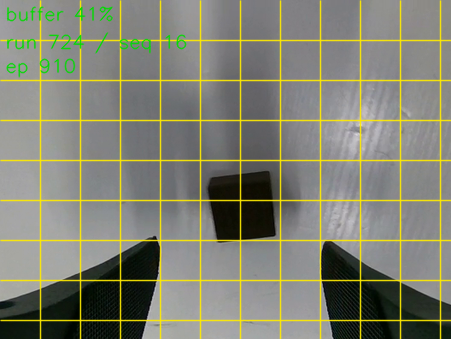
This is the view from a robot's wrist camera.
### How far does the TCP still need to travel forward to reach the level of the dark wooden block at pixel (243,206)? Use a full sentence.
Only counting the approach direction, the dark wooden block at pixel (243,206) is forward of the fingertip plane by 0.7 inches.

